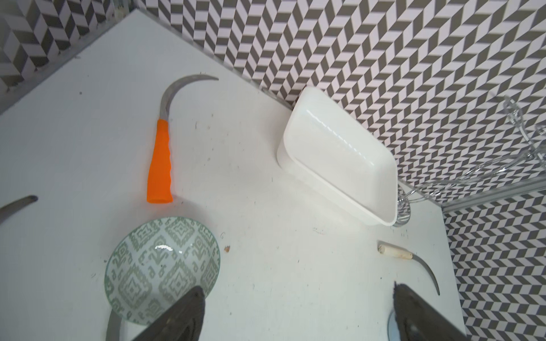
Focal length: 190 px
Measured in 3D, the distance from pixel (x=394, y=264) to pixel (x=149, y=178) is 60.6 centimetres.
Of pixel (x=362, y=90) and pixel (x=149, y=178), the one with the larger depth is pixel (x=362, y=90).
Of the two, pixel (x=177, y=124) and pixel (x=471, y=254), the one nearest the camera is pixel (x=177, y=124).
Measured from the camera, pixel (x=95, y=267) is 25.1 centimetres away.
